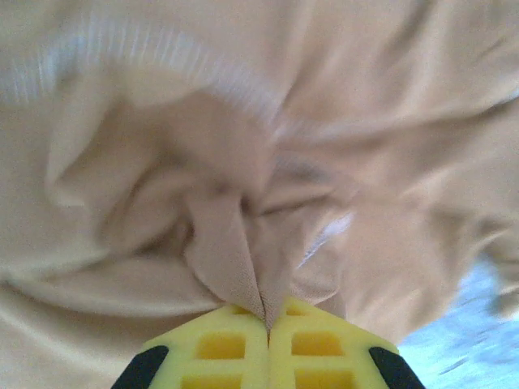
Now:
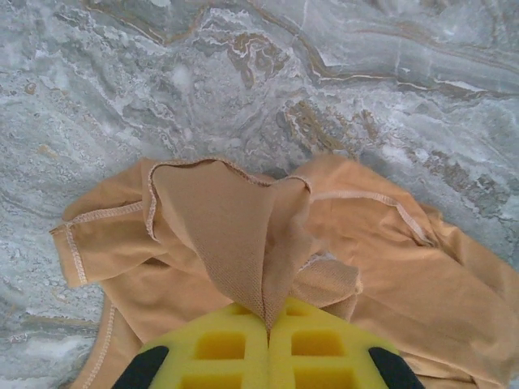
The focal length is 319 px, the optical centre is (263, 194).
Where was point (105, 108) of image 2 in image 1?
out of view
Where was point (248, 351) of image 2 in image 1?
on the gripper
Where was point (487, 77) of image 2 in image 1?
out of view
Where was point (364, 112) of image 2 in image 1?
out of view
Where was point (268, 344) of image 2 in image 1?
on the gripper
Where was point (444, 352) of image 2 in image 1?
out of view
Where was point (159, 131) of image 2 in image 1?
out of view
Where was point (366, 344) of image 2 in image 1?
on the gripper
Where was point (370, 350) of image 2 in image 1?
on the gripper
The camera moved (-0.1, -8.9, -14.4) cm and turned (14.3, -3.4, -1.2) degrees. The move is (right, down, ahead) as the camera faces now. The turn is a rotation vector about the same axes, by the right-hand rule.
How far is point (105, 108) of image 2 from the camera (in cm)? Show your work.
Match in image 1: out of view, so can't triangulate
Estimated depth ≈ 24.9 cm
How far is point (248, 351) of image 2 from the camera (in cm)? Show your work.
Match in image 1: it moves with the camera, so can't triangulate
Estimated depth ≈ 6.2 cm
